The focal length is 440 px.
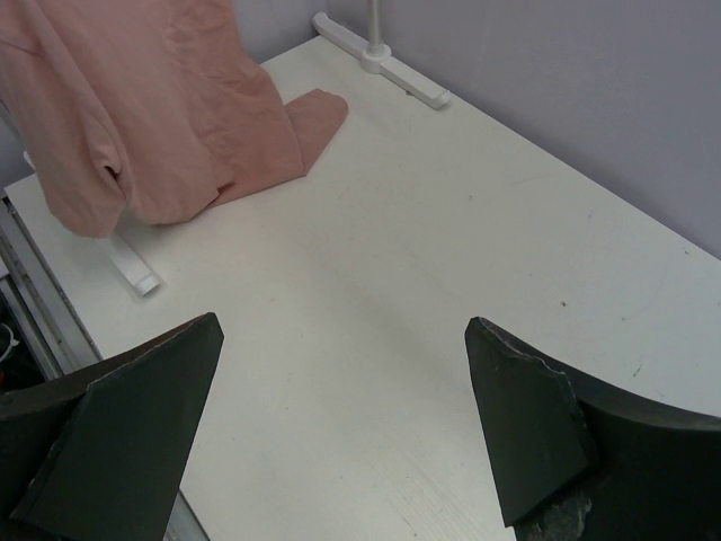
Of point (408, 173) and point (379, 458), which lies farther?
point (408, 173)

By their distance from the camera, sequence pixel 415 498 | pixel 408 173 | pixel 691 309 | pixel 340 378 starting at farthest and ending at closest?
pixel 408 173 → pixel 691 309 → pixel 340 378 → pixel 415 498

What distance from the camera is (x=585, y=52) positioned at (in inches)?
23.28

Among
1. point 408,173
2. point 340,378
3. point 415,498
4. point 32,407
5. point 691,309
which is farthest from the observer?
point 408,173

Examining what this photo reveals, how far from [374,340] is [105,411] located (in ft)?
1.529

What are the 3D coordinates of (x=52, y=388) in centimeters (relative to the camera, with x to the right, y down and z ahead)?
(-5.9, 2.1, 8.4)

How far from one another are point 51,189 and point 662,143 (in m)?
0.752

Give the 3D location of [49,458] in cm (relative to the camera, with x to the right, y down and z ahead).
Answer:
(-4.9, 2.9, 6.9)

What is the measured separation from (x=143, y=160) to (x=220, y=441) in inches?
13.37

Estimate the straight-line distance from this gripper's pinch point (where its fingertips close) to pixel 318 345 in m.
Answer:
0.399

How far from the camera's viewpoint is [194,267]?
0.605 meters

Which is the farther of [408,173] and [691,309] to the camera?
[408,173]

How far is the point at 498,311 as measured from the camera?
1.839ft

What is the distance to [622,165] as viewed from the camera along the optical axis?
0.643 meters

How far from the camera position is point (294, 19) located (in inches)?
34.68

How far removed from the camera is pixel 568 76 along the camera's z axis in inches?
24.80

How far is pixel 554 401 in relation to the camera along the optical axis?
84 mm

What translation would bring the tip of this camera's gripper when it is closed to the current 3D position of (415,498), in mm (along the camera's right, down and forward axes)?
(61, 209, 298)

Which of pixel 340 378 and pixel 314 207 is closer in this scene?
pixel 340 378

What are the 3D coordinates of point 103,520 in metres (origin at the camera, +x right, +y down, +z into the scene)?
(-0.050, 0.047, 0.084)

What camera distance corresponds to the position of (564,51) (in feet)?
2.007

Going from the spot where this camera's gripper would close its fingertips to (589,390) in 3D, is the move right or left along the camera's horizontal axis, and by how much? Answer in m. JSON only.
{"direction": "right", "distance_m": 0.051}

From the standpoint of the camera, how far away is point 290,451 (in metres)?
0.474

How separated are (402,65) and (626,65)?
1.278 ft

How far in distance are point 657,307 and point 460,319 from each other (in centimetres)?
25.6

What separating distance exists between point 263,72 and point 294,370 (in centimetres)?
45.0

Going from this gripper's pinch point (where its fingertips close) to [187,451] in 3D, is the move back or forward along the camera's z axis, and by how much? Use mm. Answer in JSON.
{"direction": "back", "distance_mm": 25}
